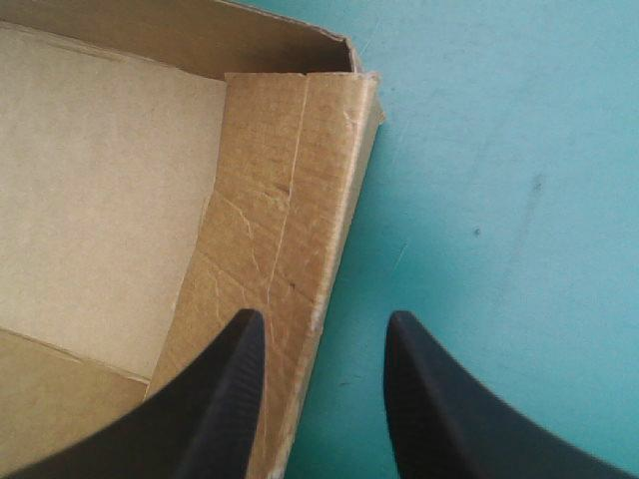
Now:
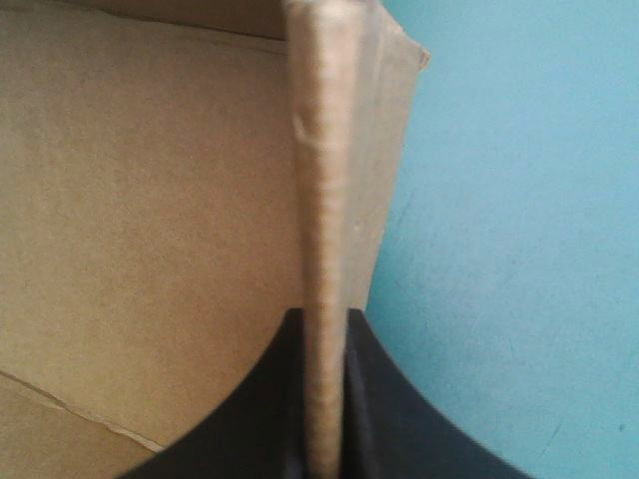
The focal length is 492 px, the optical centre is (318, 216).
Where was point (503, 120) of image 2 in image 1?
out of view
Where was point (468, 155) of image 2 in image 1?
out of view
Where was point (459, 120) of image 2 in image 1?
out of view
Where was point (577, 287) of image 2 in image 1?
[417, 64]
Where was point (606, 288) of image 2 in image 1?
[452, 59]
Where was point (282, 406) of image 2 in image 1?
on the gripper
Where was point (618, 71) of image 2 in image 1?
out of view
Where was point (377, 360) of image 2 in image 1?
on the gripper
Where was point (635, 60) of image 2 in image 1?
out of view
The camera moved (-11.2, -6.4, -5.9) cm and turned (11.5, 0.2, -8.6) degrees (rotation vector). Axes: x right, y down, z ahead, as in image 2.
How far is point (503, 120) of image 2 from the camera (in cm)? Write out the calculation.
In image 1: out of view, so can't triangulate
Estimated depth: about 35.8 cm
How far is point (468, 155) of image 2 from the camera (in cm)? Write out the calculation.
In image 1: out of view, so can't triangulate
Estimated depth: about 35.4 cm
